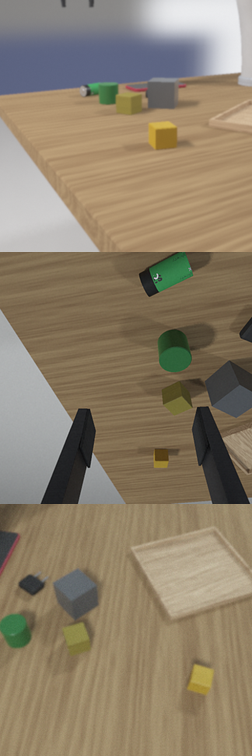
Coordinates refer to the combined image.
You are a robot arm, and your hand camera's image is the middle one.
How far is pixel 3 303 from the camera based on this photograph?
11.35 inches

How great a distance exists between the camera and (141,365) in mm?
342

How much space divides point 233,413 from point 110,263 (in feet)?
0.844

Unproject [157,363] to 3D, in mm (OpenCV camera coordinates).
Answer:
(47, -20, 338)

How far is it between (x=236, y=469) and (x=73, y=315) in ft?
1.701

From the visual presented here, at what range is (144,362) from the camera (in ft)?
1.110

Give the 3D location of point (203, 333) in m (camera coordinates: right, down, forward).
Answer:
(0.101, -0.059, 0.299)

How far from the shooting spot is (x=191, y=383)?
0.362 m

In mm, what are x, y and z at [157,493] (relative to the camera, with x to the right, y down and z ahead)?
(91, 330, 664)

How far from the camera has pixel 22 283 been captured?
27.0 centimetres

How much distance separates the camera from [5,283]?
0.892 feet

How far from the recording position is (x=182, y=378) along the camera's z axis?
13.97 inches

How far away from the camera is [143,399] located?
0.392 meters

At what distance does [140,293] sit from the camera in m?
0.269
